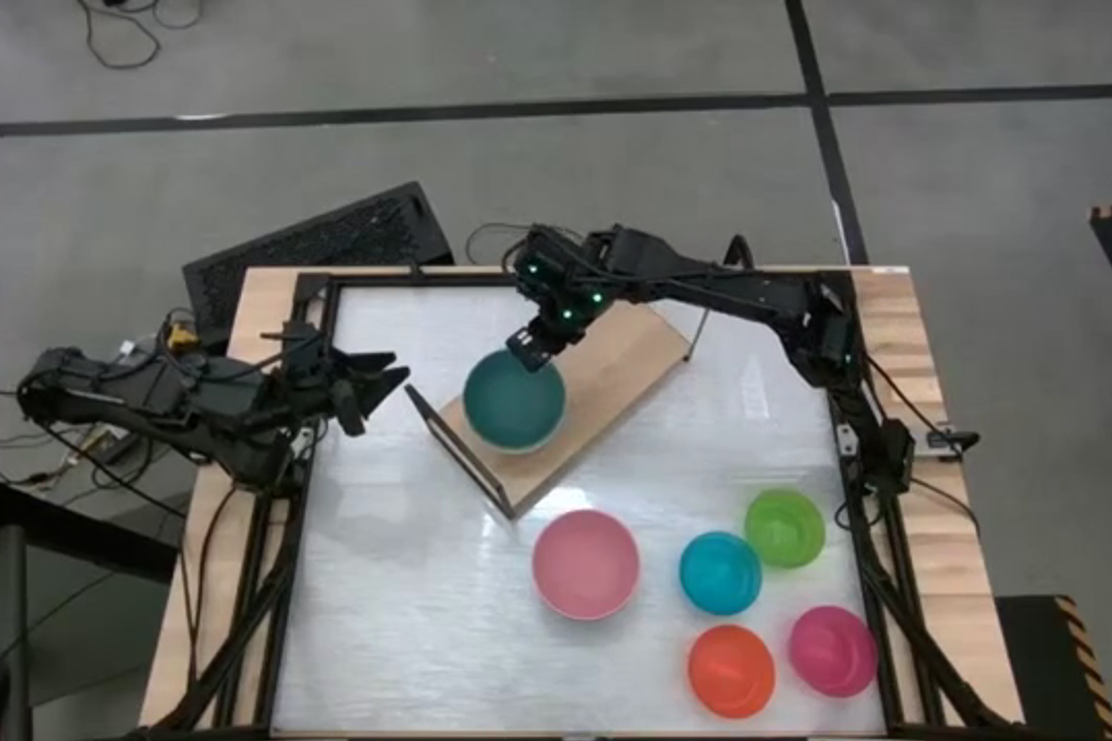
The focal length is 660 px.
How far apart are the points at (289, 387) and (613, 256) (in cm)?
38.4
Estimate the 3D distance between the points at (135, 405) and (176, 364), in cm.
5.8
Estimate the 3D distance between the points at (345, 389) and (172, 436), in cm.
35.0
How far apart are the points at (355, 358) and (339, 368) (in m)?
0.024
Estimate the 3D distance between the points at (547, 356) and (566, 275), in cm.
11.6
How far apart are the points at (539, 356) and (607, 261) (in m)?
0.164
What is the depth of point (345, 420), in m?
0.690
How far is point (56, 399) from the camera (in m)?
0.763
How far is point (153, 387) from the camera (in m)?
0.691
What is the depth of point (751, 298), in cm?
71.4
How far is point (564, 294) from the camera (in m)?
0.838
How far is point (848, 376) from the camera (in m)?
0.751
